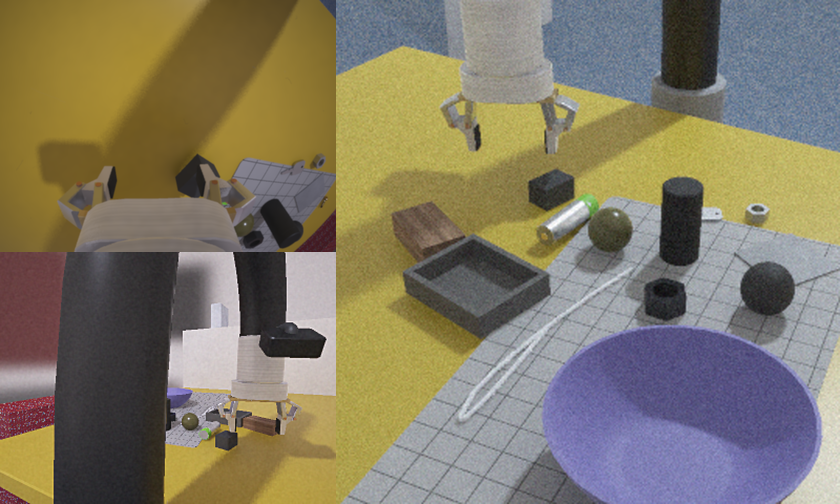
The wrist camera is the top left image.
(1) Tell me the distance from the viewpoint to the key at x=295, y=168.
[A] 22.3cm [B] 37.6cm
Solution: A
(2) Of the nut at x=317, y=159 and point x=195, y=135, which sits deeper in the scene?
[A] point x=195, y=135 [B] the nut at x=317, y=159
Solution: B
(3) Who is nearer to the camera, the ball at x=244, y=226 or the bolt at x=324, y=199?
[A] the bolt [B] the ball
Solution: B
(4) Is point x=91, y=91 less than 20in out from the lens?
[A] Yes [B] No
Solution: A
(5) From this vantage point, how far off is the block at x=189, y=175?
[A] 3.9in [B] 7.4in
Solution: B
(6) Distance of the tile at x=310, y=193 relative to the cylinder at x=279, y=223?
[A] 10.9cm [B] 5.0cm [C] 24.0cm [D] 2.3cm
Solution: A
